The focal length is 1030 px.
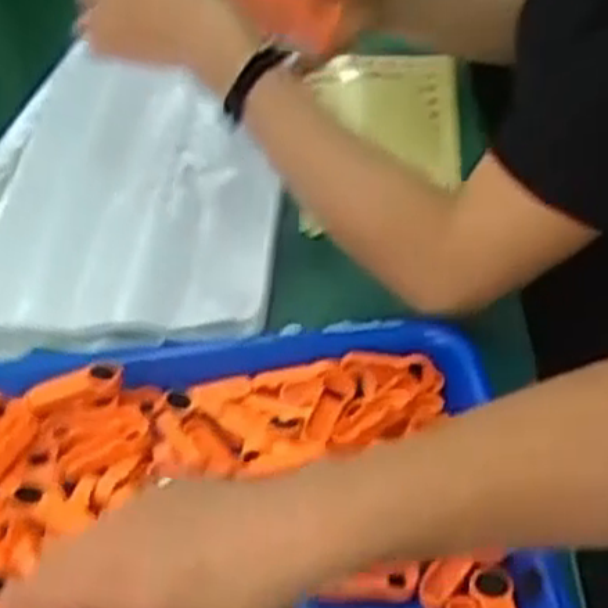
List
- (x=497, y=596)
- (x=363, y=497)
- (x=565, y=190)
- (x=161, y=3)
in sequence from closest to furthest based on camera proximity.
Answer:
1. (x=363, y=497)
2. (x=497, y=596)
3. (x=161, y=3)
4. (x=565, y=190)

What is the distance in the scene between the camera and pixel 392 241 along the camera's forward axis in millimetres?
637

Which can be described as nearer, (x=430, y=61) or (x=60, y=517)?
(x=60, y=517)

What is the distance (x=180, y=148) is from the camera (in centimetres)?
73.2

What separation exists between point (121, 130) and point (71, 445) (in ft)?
0.957

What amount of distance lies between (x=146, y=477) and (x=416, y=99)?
499 mm

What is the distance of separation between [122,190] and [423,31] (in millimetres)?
269

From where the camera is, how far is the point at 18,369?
22.00 inches

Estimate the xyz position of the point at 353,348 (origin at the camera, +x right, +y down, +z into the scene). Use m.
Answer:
(0.028, 0.025, 0.579)

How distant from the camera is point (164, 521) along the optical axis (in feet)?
1.321

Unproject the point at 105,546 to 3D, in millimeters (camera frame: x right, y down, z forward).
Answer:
(-79, 96, 400)

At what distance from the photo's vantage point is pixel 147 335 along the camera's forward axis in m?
0.598

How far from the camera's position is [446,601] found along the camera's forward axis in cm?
46.1

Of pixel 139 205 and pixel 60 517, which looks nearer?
pixel 60 517

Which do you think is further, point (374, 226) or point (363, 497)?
point (374, 226)

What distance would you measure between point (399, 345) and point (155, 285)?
278 millimetres

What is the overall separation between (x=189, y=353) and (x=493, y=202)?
0.659ft

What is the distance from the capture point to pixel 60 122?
751 millimetres

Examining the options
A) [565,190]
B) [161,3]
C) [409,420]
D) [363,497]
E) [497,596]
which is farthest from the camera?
[565,190]

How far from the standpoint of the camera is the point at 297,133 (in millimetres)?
576

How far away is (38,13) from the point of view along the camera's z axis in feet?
4.790

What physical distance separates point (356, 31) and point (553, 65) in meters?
0.225

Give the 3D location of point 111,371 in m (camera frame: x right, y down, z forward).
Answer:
(-0.103, 0.036, 0.543)
